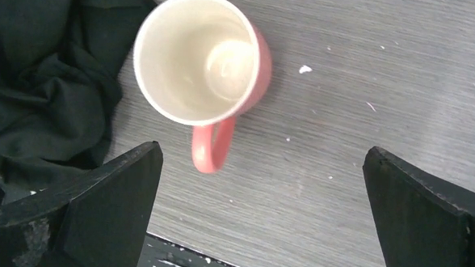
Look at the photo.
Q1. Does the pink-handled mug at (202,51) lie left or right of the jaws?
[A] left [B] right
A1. [A]

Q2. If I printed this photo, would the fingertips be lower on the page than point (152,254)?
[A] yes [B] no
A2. [B]

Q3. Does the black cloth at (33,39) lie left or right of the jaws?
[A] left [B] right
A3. [A]

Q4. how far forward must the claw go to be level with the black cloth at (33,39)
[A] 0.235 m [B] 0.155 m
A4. [B]

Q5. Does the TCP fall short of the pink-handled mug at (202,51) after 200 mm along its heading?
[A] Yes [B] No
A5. [B]

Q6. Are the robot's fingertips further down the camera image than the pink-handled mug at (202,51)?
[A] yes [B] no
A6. [A]

